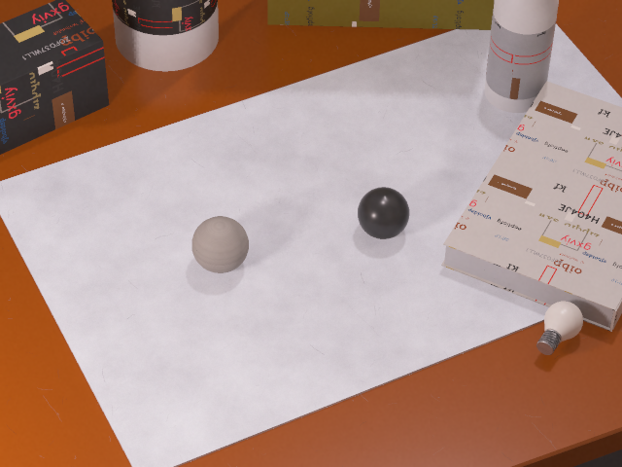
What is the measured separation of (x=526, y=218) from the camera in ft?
4.558

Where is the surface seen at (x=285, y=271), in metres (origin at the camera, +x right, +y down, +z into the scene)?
(-0.019, 0.029, 1.382)

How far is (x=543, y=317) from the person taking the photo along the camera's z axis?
53.37 inches

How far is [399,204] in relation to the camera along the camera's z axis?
1382mm

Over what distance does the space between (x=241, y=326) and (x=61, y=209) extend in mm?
183

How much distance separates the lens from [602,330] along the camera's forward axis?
4.433ft

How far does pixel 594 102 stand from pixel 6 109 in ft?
1.536

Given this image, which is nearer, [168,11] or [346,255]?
[346,255]

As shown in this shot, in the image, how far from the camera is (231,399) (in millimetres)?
1301

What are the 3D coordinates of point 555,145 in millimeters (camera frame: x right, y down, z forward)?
(192, -69, 1442)

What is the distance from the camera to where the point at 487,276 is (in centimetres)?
137.5

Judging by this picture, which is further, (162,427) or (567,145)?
(567,145)

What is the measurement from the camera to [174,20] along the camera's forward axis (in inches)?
58.78

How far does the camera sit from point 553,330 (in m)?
1.324

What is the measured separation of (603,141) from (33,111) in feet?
1.480

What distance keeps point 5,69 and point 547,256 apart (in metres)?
0.442

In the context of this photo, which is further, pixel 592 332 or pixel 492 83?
pixel 492 83
